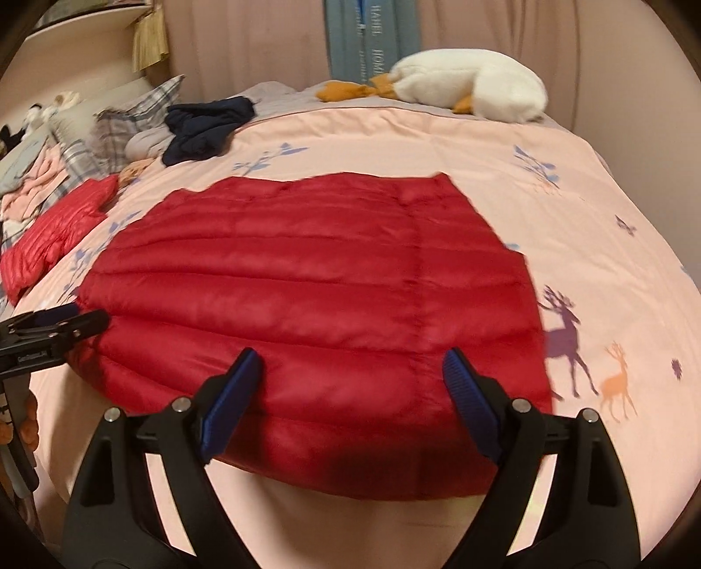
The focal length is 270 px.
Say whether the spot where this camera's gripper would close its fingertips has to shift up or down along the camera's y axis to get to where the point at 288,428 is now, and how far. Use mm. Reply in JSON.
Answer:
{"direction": "down", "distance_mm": 29}

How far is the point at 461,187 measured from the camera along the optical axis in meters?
0.370

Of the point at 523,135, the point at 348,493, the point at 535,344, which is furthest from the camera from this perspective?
the point at 523,135

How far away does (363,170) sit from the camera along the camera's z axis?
438 millimetres

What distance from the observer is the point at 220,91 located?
1179 millimetres

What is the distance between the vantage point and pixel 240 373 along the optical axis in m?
0.092

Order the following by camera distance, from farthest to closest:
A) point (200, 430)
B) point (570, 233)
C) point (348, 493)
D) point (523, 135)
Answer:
point (523, 135) → point (570, 233) → point (348, 493) → point (200, 430)

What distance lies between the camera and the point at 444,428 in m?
0.100

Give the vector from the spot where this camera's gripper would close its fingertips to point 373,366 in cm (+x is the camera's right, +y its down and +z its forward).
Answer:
(0.9, 0.3, -1.4)

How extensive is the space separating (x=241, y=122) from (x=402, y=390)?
2.741 ft

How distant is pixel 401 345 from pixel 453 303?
0.038 m

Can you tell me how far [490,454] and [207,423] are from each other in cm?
8.7

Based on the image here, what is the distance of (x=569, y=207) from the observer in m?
0.320

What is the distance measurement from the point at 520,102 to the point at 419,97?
30.2cm

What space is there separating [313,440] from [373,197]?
18.8cm

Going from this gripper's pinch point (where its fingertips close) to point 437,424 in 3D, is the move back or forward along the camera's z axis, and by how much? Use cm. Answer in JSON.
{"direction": "back", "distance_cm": 2.8}

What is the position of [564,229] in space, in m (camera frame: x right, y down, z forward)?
(0.291, -0.067, 0.278)

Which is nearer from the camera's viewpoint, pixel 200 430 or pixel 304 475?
pixel 200 430

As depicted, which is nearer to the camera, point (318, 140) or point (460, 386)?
point (460, 386)

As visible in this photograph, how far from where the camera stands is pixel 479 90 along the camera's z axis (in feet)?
1.685

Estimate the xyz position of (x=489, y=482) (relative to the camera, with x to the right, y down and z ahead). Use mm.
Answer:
(64, 95, 85)

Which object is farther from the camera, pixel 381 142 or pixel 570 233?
pixel 381 142

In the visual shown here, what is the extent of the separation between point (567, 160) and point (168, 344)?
806 mm

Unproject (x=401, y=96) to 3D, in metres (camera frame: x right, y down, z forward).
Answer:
(0.151, -0.542, 0.662)

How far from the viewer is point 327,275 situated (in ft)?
0.474

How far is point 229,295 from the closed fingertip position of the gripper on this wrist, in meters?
0.072

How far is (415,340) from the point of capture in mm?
124
